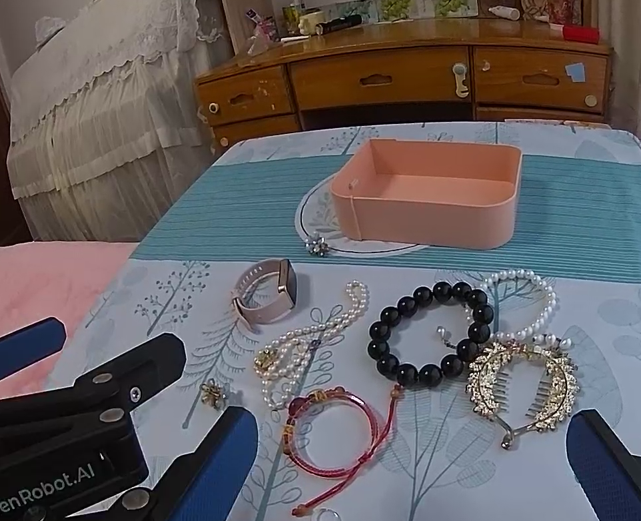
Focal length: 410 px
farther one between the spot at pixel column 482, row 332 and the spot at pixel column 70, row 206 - the spot at pixel column 70, row 206
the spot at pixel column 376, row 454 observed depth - 22.6 cm
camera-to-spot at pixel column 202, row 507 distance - 7.7 cm
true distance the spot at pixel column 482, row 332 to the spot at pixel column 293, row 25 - 149.5 cm
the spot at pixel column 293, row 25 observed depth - 138.5 cm
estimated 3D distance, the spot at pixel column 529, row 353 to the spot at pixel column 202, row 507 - 22.8 cm
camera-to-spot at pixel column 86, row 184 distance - 153.3 cm
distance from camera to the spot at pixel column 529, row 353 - 23.5 cm
